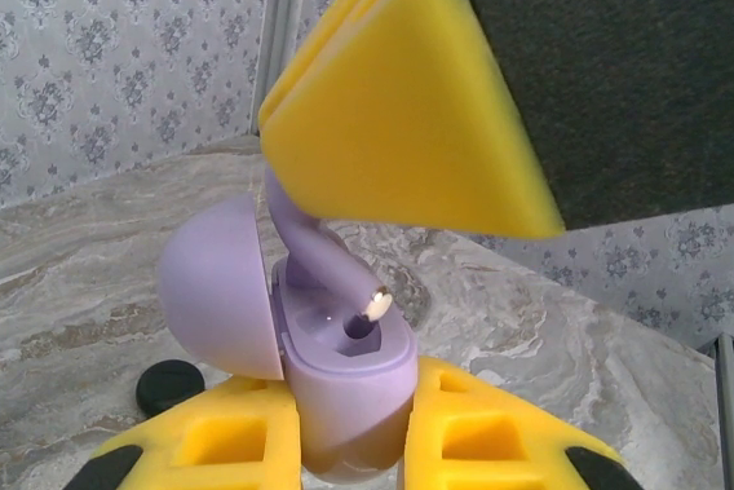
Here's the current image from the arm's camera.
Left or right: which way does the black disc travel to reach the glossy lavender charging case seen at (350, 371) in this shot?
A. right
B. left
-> A
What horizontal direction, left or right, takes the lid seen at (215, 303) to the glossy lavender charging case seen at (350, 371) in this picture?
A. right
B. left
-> A
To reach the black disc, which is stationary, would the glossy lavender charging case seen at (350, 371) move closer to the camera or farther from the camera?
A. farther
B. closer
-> A
